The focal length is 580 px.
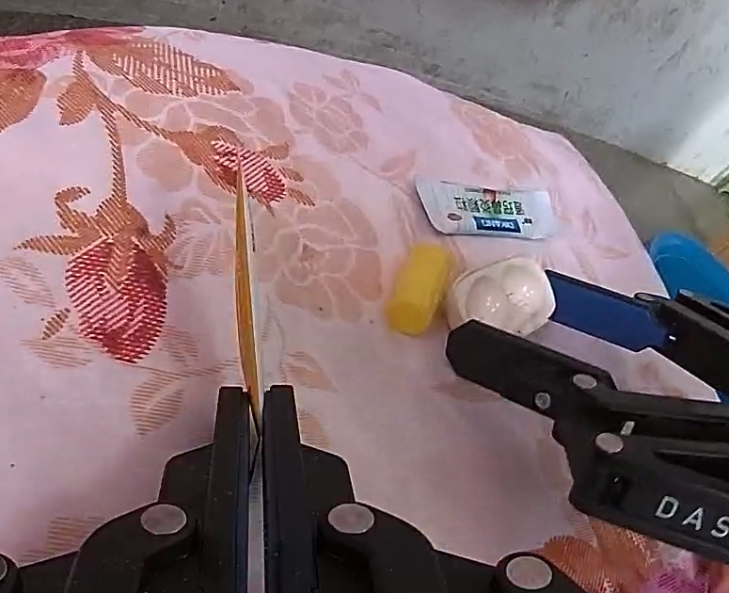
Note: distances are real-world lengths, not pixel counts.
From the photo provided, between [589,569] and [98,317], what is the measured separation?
0.15 m

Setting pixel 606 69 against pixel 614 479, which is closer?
pixel 614 479

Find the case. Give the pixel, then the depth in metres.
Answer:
(502, 291), 0.188 metres

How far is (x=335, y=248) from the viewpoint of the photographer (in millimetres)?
179

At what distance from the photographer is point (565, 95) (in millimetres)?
1564

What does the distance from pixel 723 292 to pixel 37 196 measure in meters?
0.57

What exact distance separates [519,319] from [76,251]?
0.456ft

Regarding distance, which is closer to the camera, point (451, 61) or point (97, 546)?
point (97, 546)

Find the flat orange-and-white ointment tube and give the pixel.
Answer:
(244, 272)

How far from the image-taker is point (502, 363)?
16.5cm

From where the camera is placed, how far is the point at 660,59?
1.54 metres

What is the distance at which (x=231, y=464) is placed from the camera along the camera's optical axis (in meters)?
0.09

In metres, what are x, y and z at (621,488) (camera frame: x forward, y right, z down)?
(0.119, 0.060, 0.044)

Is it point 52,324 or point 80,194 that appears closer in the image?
point 52,324

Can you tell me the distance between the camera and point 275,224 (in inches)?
6.66

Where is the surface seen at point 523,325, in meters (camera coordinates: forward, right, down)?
(0.194, 0.055, 0.010)

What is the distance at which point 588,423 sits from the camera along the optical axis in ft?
0.45

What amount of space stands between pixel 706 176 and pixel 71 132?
2922mm

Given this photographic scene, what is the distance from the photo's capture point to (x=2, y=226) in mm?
114
